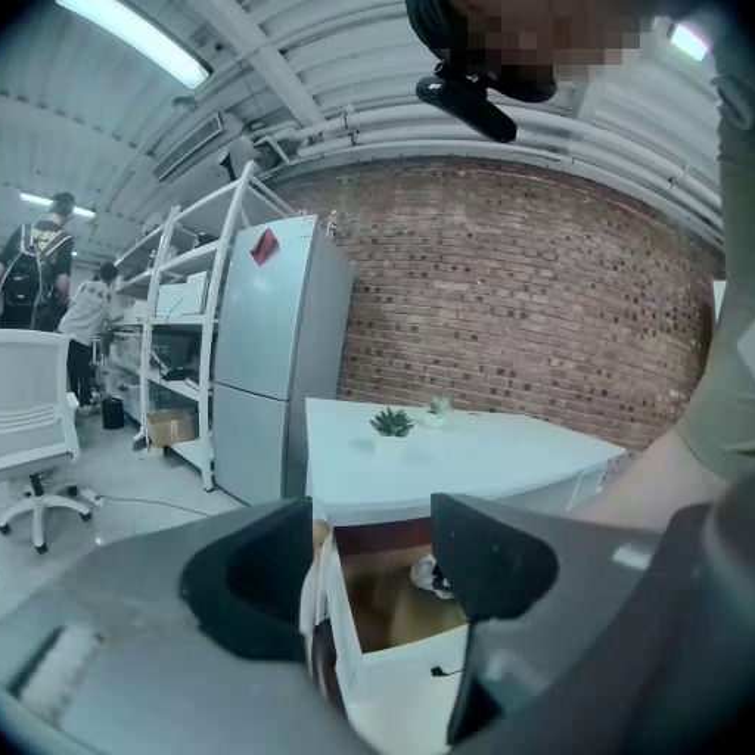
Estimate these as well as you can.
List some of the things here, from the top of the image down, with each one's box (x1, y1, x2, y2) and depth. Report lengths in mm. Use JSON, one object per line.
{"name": "white metal shelf", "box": [115, 162, 295, 490], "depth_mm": 1498}
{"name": "silver refrigerator", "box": [212, 217, 354, 504], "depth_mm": 900}
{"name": "white box", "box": [155, 271, 208, 317], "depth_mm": 1183}
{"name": "small potted plant", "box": [425, 397, 451, 428], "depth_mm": 591}
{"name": "small potted plant", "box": [370, 408, 413, 460], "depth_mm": 355}
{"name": "cardboard box", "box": [147, 410, 196, 447], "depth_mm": 1124}

